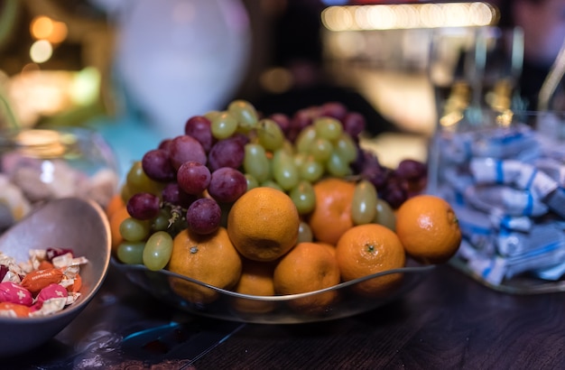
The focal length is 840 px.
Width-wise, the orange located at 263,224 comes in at 6.3 centimetres.
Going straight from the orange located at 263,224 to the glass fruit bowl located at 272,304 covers 7.0 centimetres.
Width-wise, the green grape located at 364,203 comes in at 2.3 centimetres.
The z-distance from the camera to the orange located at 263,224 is 69.9 centimetres.
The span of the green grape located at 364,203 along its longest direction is 4.1 centimetres.
